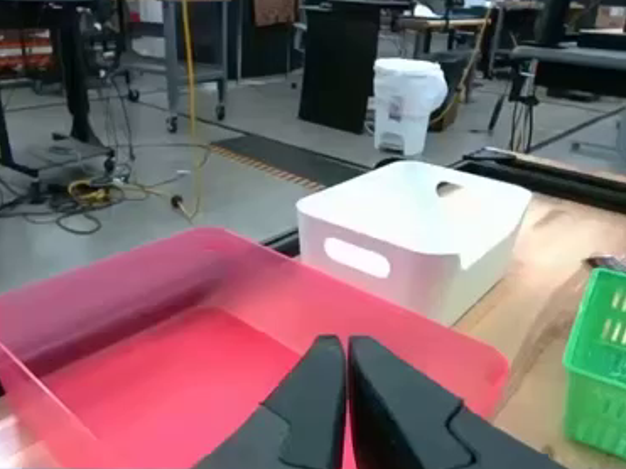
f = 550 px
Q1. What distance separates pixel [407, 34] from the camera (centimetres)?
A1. 480.6

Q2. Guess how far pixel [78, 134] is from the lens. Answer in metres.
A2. 3.612

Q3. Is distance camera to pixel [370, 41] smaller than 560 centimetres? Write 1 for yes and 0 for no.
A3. 1

